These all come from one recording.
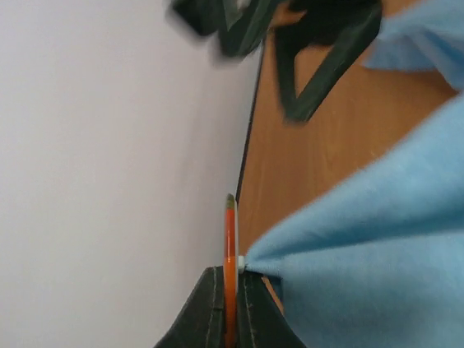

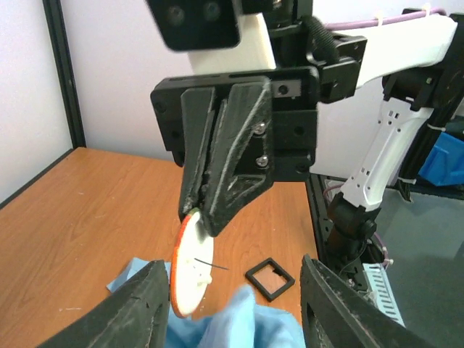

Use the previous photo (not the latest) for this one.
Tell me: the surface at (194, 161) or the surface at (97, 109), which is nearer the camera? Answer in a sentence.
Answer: Of the surface at (97, 109) and the surface at (194, 161), the one nearer the lens is the surface at (97, 109).
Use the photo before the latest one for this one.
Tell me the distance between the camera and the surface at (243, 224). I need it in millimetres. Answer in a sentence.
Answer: Along the camera's viewing axis, the surface at (243, 224) is 551 millimetres out.
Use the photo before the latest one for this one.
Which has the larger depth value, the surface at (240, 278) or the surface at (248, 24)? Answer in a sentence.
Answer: Measured from the camera, the farther of the surface at (240, 278) and the surface at (248, 24) is the surface at (248, 24).
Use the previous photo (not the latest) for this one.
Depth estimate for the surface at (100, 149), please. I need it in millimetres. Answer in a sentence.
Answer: The photo places the surface at (100, 149) at a depth of 477 millimetres.
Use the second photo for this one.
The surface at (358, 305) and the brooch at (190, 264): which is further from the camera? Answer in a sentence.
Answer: Of the surface at (358, 305) and the brooch at (190, 264), the one sitting further away is the brooch at (190, 264).
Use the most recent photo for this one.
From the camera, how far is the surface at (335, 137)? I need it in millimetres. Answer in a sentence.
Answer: The distance from the camera to the surface at (335, 137) comes out to 819 millimetres.
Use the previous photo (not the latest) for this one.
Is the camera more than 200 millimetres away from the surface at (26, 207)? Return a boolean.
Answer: true
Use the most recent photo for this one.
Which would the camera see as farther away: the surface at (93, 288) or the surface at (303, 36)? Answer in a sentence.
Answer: Of the surface at (93, 288) and the surface at (303, 36), the more remote from the camera is the surface at (93, 288).
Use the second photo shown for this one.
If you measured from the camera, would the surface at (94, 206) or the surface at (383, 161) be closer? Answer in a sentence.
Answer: Of the two, the surface at (94, 206) and the surface at (383, 161), the one nearest the camera is the surface at (383, 161).
